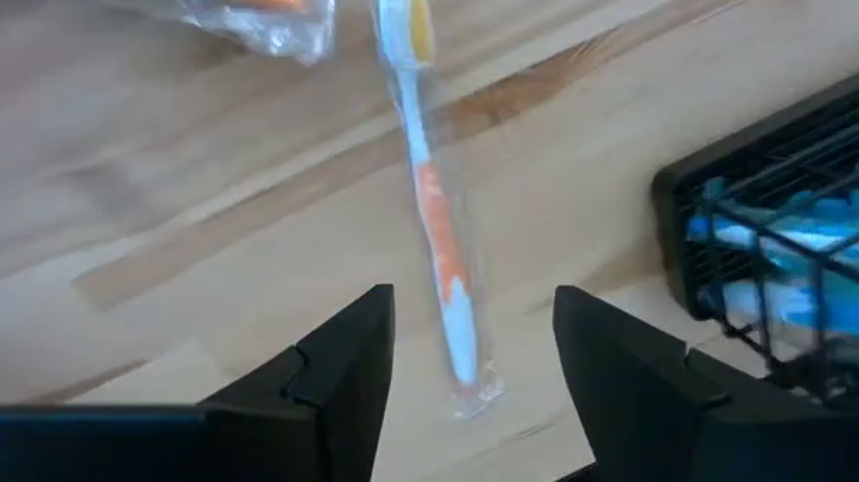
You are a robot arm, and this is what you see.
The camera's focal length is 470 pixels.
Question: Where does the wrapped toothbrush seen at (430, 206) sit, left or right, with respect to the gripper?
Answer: My answer: left.

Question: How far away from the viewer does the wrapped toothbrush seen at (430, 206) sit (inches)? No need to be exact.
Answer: It's 7 inches away.

